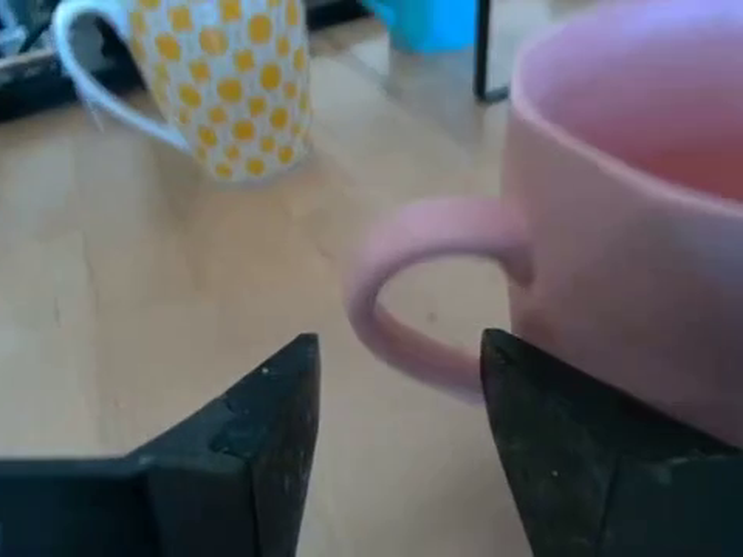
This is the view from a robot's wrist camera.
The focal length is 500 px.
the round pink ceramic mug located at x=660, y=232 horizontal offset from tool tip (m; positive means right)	0.03
